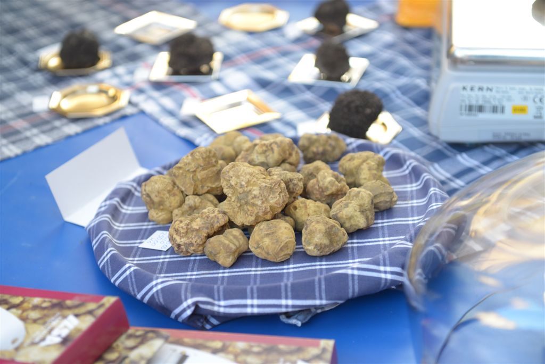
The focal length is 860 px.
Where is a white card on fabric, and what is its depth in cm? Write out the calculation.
Location: (93, 176)
Endpoints: (59, 208), (129, 142)
Apparent span = sqrt((129 - 59)**2 + (208 - 142)**2) = 96 px
True span ~ 9.8 cm
Depth = focal length * true span / apparent span = 860 * 9.8 / 96 = 87.8 cm
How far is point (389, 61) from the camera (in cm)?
114.1
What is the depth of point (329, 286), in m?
0.702
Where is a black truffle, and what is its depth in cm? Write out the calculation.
Location: (355, 113)
Endpoints: (330, 129), (378, 97)
Apparent span = sqrt((378 - 330)**2 + (129 - 97)**2) = 58 px
True span ~ 6.3 cm
Depth = focal length * true span / apparent span = 860 * 6.3 / 58 = 93.4 cm
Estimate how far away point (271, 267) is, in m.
0.738
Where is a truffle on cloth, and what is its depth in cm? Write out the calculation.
Location: (251, 194)
Endpoints: (221, 177), (281, 210)
Apparent span = sqrt((281 - 221)**2 + (210 - 177)**2) = 68 px
True span ~ 6.0 cm
Depth = focal length * true span / apparent span = 860 * 6.0 / 68 = 75.9 cm
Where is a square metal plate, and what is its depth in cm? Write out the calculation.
Location: (234, 112)
Endpoints: (195, 114), (279, 113)
Apparent span = sqrt((279 - 195)**2 + (114 - 113)**2) = 84 px
True span ~ 10.1 cm
Depth = focal length * true span / apparent span = 860 * 10.1 / 84 = 103.4 cm
